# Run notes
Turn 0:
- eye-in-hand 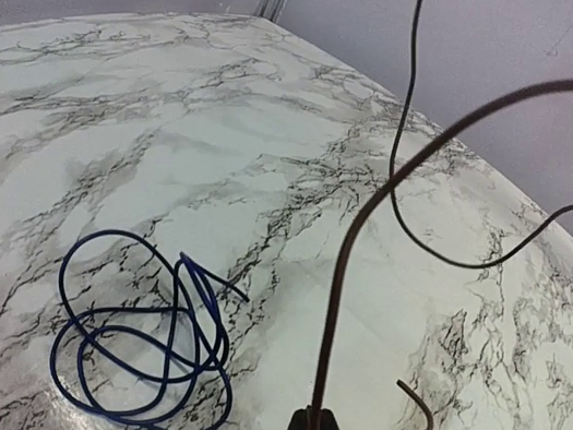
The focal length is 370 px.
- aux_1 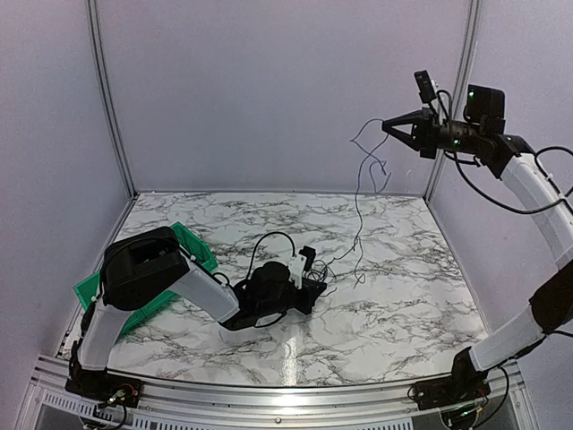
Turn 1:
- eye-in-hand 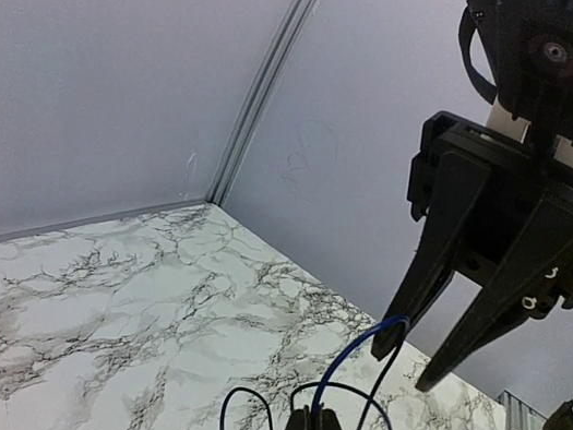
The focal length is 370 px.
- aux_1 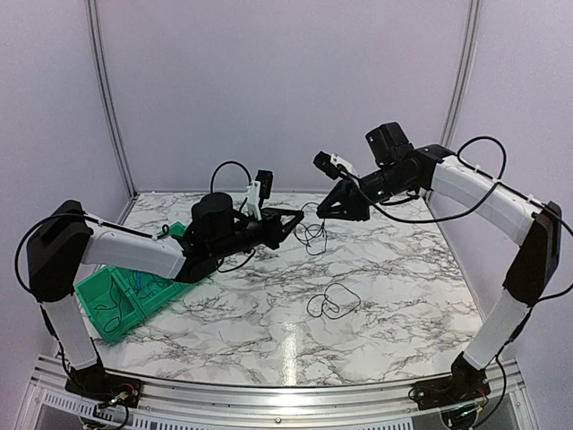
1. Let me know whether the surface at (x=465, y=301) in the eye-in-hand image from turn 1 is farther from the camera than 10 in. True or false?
true
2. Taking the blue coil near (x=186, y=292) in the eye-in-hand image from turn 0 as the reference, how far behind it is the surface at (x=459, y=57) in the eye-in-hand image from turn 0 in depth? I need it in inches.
Relative to the camera, the surface at (x=459, y=57) in the eye-in-hand image from turn 0 is deeper than the blue coil near (x=186, y=292) in the eye-in-hand image from turn 0 by 11.8 in.
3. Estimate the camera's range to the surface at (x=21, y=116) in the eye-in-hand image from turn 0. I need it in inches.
From the lens, the surface at (x=21, y=116) in the eye-in-hand image from turn 0 is about 7.7 in away.
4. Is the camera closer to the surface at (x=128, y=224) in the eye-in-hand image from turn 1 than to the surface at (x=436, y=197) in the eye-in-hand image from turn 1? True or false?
false
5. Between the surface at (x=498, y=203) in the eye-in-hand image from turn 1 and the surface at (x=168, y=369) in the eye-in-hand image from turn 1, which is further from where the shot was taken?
For the surface at (x=168, y=369) in the eye-in-hand image from turn 1 versus the surface at (x=498, y=203) in the eye-in-hand image from turn 1, the deeper object is the surface at (x=168, y=369) in the eye-in-hand image from turn 1.
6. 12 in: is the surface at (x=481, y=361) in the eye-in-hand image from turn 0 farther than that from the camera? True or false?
false
